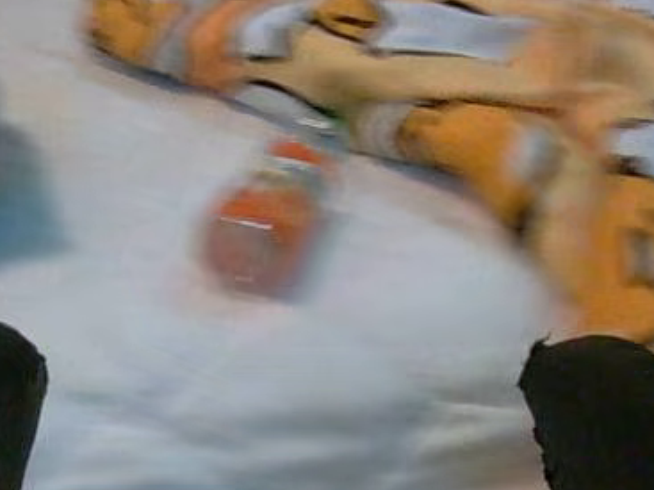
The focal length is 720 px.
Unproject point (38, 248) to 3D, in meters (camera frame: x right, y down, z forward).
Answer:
(-0.195, 0.003, 0.482)

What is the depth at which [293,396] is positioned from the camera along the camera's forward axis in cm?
37.8

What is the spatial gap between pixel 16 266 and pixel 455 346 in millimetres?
281

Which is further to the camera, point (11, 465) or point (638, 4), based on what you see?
point (638, 4)

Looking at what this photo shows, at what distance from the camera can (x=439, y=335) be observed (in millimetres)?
398

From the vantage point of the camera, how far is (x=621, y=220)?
0.39 metres

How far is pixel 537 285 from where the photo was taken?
41.4 cm

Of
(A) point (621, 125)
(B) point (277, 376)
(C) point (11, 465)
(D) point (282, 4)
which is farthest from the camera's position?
(D) point (282, 4)

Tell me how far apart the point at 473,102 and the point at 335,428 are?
0.760 ft

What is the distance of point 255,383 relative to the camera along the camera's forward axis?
38.1 centimetres

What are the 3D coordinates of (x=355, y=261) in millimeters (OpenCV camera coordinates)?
(15, 11, 439)

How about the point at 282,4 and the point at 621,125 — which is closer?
the point at 621,125

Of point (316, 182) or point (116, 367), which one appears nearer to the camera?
point (116, 367)

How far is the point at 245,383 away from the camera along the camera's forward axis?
1.252 ft

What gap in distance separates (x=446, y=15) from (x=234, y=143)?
17.9 cm

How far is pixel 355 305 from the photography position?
41.1 centimetres

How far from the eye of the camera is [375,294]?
41.6 cm

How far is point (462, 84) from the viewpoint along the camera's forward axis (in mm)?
497

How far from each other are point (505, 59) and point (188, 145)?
0.792 ft

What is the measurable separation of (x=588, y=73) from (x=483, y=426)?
0.766 feet

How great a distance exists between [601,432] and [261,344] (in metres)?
0.32

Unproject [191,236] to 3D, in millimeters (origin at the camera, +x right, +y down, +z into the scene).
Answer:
(-88, -5, 474)

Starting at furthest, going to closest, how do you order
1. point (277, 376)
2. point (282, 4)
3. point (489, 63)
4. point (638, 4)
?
point (638, 4), point (282, 4), point (489, 63), point (277, 376)
